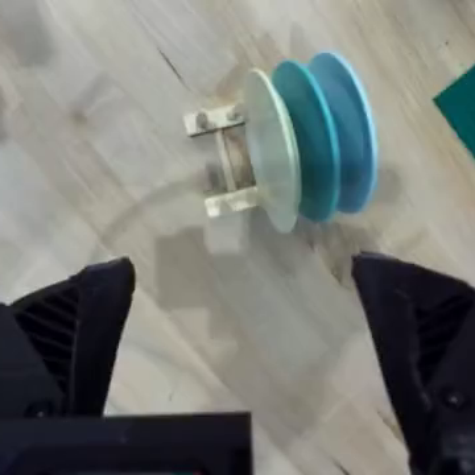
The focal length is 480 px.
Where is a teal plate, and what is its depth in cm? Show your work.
Pixel: (312, 132)
Edges: (294, 60), (328, 218)
Size in the image = sqrt((328 - 294)^2 + (218 - 60)^2) = 162 px
Real size ≈ 10.4 cm
Depth = focal length * real size / size in the image = 480 * 10.4 / 162 = 30.8 cm
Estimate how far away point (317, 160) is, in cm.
31.2
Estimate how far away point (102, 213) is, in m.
0.401
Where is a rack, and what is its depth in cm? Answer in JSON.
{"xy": [228, 157], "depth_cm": 39.9}
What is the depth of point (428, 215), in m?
0.424
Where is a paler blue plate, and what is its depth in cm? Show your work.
Pixel: (352, 126)
Edges: (331, 53), (363, 204)
Size in the image = sqrt((363 - 331)^2 + (204 - 53)^2) = 154 px
Real size ≈ 9.9 cm
Depth = focal length * real size / size in the image = 480 * 9.9 / 154 = 30.9 cm
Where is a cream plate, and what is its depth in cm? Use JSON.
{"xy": [273, 151], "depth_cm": 32.0}
